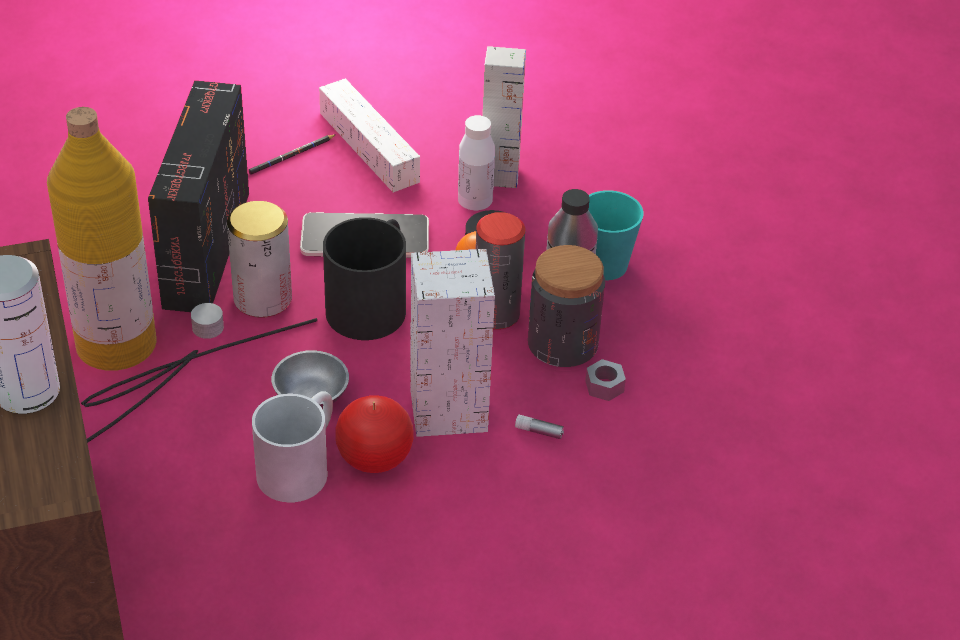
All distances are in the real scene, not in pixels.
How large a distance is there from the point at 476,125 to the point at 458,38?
0.363 meters

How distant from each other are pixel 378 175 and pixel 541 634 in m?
0.707

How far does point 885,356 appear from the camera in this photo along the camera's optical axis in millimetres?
1976

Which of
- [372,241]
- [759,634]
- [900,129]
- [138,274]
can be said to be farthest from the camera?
[900,129]

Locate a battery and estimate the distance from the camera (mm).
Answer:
(539, 426), 1865 mm

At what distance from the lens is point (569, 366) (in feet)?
6.362

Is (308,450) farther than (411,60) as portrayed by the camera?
No

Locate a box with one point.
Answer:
(505, 109)

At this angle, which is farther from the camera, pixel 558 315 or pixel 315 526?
pixel 558 315

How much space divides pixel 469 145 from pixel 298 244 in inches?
9.14

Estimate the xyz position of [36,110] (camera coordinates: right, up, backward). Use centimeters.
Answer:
(-56.4, 26.6, -225.2)

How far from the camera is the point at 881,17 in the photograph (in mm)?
2466

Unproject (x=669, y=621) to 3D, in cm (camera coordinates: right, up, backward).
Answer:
(18.2, -29.0, -170.2)

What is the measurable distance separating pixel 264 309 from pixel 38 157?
413 mm

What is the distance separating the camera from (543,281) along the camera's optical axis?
1875 millimetres

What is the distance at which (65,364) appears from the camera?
1.492 metres

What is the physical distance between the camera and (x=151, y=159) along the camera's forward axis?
2187 mm

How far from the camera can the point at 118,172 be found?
177.2 centimetres

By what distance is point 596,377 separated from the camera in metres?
1.909
